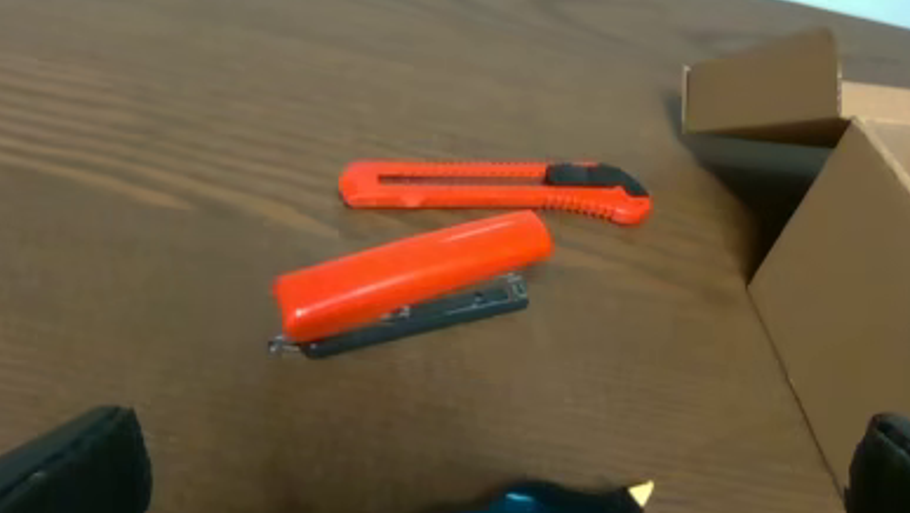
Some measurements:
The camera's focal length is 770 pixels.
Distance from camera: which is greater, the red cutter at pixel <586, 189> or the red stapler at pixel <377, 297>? the red cutter
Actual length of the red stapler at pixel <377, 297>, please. 0.099 meters
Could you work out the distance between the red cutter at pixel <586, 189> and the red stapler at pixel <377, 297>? 0.133 meters
